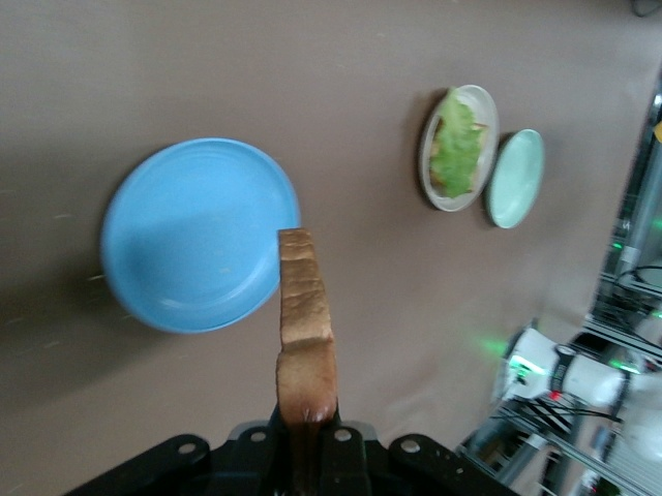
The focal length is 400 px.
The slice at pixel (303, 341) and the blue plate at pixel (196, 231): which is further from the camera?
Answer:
blue plate
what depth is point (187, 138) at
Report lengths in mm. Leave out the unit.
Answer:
376
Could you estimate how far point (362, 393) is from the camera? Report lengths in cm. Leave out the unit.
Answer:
70.0
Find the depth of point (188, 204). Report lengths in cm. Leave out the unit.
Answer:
39.0
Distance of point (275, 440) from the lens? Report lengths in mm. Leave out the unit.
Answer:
116
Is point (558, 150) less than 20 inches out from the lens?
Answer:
Nope.
